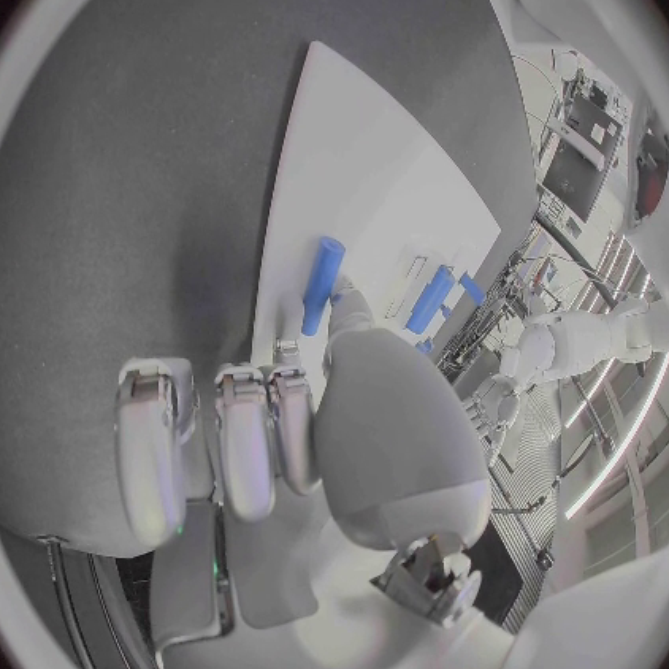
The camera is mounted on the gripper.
The real-world distance between the surface at column 435, row 265 and the blue peg located at column 321, row 286 is approximately 15 centimeters.
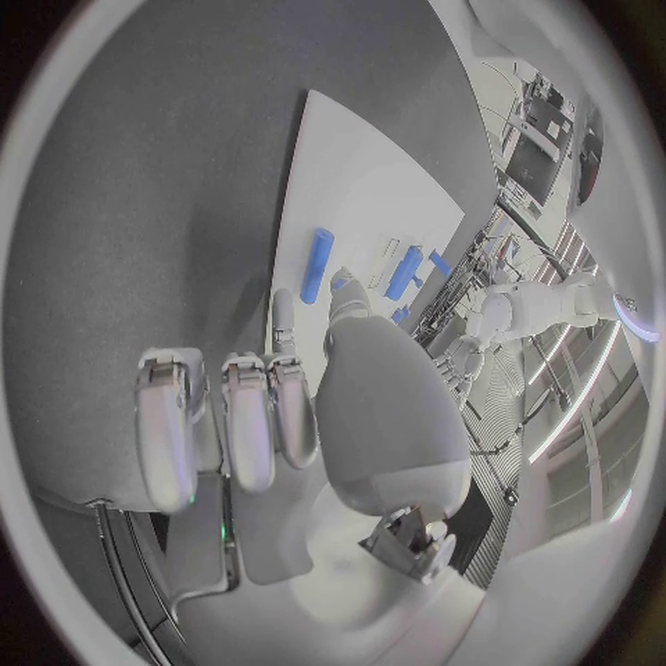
The real-world distance between the surface at column 326, row 250 and the surface at column 280, row 208 is approximately 4 centimeters.
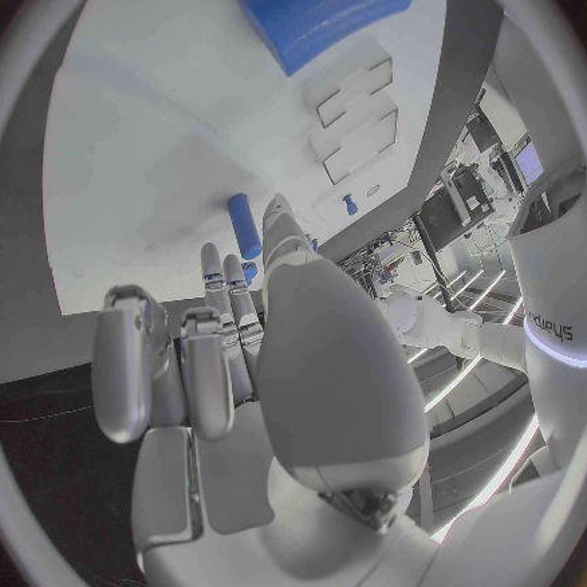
The real-world distance between the peg located at column 244, row 224 and the surface at column 176, row 243 is approximately 7 centimeters.
